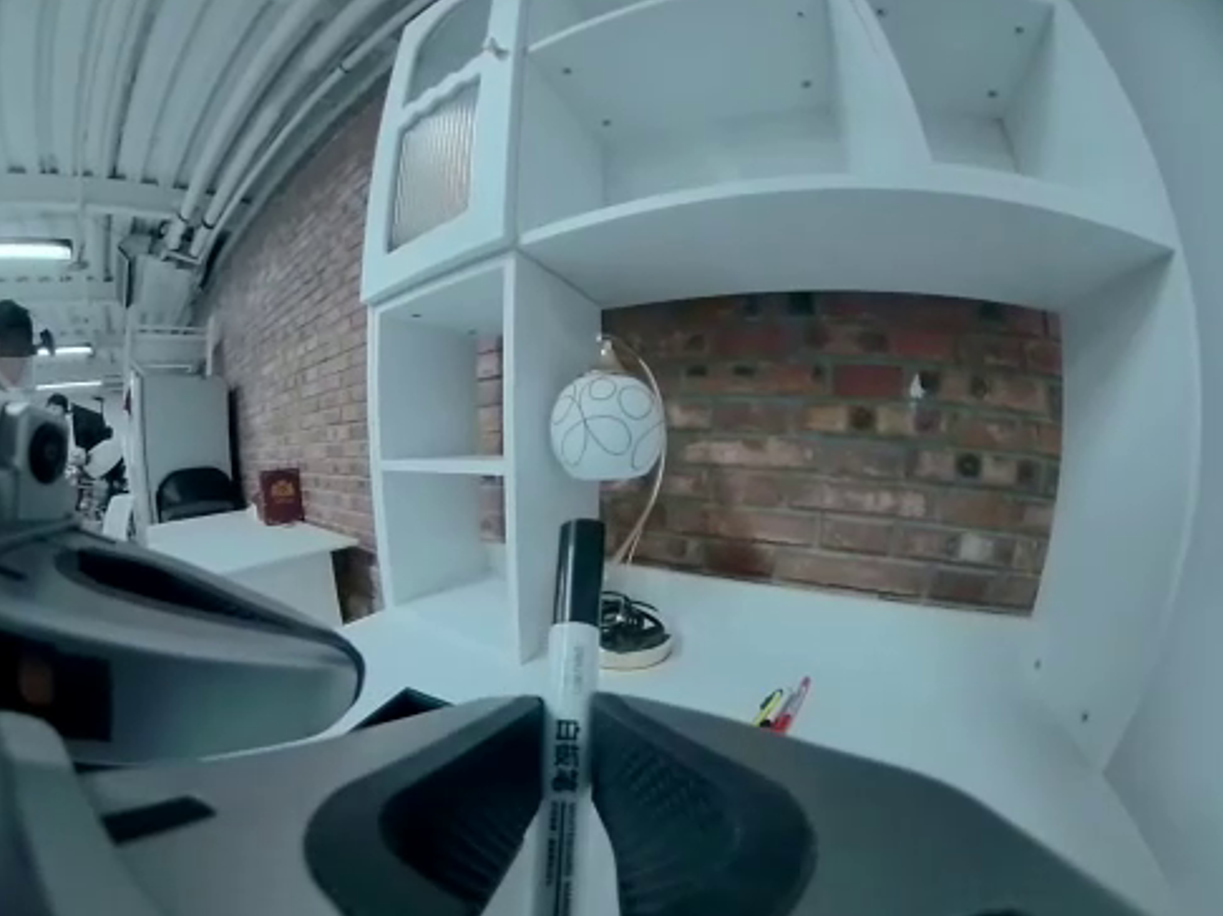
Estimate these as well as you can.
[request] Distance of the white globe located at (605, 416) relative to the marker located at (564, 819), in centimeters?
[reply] 34.1 cm
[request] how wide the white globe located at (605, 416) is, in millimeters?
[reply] 119 mm
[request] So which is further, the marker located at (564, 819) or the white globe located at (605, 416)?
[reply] the white globe
